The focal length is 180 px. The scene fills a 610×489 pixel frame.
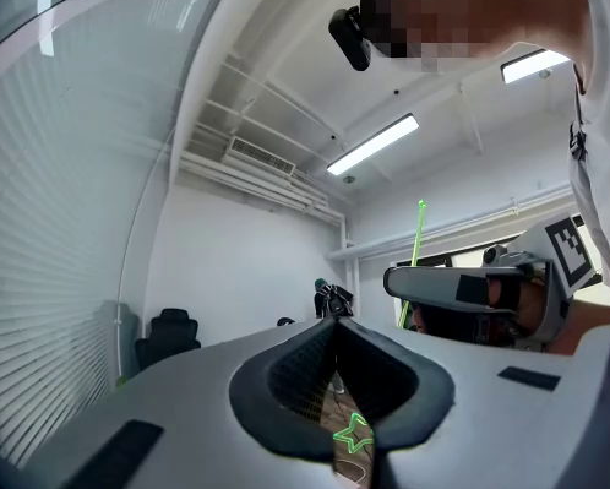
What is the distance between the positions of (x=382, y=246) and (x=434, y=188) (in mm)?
1298

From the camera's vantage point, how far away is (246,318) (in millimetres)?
2458

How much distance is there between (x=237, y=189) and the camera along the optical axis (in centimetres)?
281.2

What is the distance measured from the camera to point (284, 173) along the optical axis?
2420 millimetres

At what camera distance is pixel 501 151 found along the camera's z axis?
1.541m

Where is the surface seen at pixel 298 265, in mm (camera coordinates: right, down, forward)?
(-119, 360, 3199)

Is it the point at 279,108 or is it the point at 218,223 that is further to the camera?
the point at 218,223

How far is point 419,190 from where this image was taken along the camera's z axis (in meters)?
2.610

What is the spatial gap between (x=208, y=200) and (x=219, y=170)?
0.508 meters

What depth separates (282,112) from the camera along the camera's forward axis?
207.8cm

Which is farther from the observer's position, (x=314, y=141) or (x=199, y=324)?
(x=314, y=141)

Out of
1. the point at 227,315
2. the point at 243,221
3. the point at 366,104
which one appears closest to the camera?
the point at 366,104

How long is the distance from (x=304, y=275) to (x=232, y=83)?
2970mm

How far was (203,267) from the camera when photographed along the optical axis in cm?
229.1

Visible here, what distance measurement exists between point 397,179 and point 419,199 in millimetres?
616

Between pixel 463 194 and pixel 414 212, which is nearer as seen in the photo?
pixel 463 194

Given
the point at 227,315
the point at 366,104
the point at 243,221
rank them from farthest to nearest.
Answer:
the point at 243,221 → the point at 227,315 → the point at 366,104

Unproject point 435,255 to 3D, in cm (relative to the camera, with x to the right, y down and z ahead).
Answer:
(204.5, 21.3, 247.7)

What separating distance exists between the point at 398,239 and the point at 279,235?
188.7 cm

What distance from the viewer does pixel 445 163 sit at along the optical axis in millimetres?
2271

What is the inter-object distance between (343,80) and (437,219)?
2.339 metres

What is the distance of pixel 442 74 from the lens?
1.194m

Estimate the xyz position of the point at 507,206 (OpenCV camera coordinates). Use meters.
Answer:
(2.151, -0.366, 1.239)
